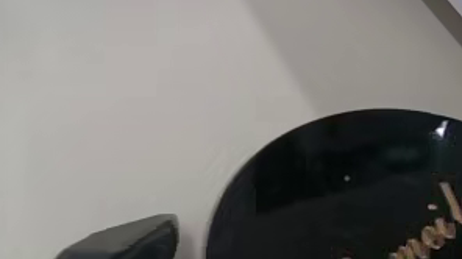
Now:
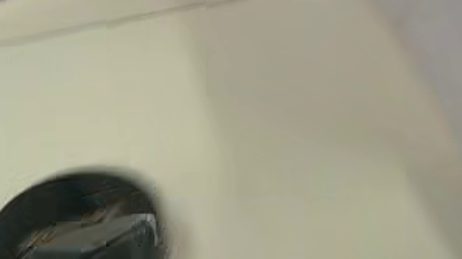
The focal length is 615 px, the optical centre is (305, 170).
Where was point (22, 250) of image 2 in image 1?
out of view
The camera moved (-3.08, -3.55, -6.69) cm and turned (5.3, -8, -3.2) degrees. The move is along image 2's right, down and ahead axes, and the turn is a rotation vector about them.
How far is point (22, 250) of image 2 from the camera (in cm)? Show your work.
In image 1: out of view, so can't triangulate
Depth by eye: about 18.5 cm
